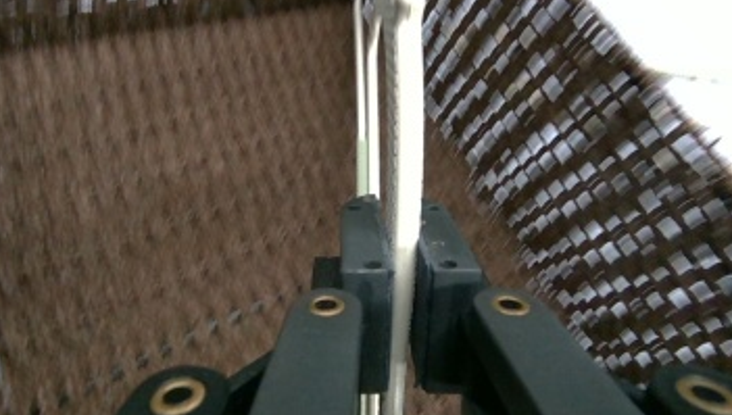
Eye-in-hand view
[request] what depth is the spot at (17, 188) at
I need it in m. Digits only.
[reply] 0.192
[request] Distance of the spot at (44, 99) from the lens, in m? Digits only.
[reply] 0.212
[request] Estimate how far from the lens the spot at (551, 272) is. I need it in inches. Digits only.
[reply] 9.9
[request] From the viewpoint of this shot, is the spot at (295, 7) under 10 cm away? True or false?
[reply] False
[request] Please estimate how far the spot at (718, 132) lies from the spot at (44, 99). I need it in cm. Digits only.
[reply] 50.2
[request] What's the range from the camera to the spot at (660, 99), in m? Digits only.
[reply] 0.178
